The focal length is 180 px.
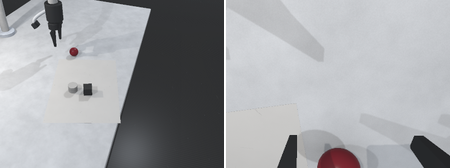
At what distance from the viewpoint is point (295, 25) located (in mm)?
143

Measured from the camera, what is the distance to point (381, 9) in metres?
0.15

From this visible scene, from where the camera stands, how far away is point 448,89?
18.6 centimetres

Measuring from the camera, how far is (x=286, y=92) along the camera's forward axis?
16.0 centimetres

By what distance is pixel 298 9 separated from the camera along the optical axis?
140mm

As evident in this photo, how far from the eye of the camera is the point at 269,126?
169 mm
